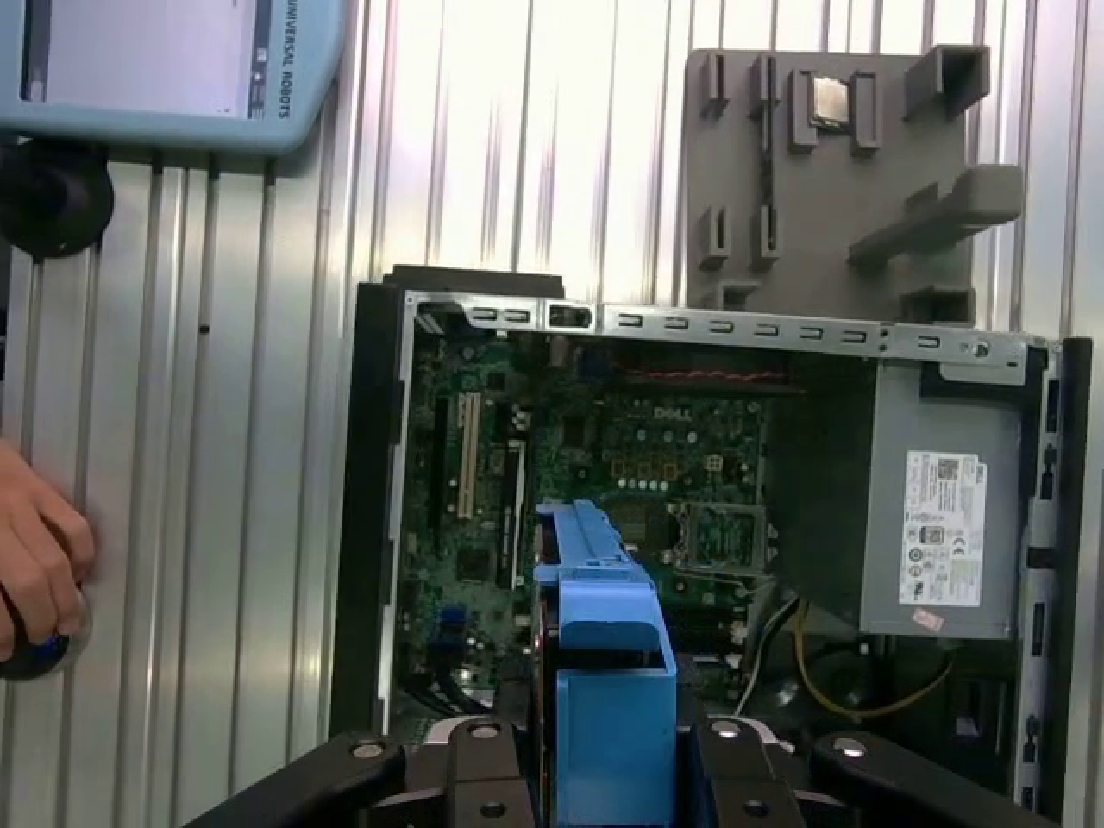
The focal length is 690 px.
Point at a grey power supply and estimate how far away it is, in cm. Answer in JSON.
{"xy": [939, 518], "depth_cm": 34.5}
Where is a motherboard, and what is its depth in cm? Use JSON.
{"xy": [585, 466], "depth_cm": 48.2}
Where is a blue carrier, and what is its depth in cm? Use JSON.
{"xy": [604, 673], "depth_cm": 12.3}
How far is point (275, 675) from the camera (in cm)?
48.9
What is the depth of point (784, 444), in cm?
45.9
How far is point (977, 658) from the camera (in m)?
0.372
